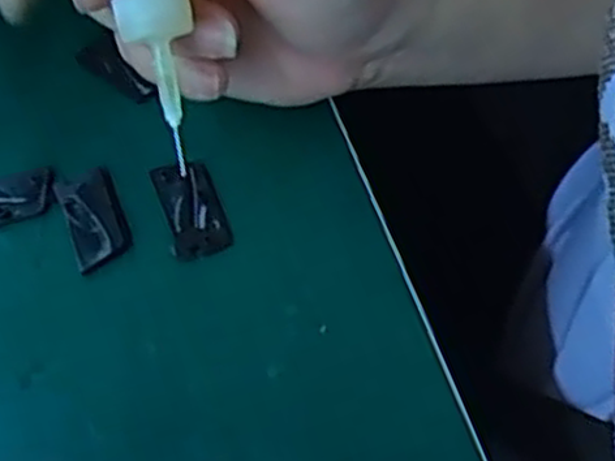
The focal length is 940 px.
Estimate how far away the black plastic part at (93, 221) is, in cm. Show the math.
Endpoints: (58, 180), (89, 275)
Physical span ≈ 3.2 cm
Apparent span = sqrt((89 - 58)^2 + (275 - 180)^2) = 100 px
Depth = focal length * physical span / apparent span = 940 * 3.2 / 100 = 30.1 cm
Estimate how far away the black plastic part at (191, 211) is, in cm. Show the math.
Endpoints: (173, 164), (203, 257)
Physical span ≈ 3.1 cm
Apparent span = sqrt((203 - 173)^2 + (257 - 164)^2) = 98 px
Depth = focal length * physical span / apparent span = 940 * 3.1 / 98 = 29.7 cm
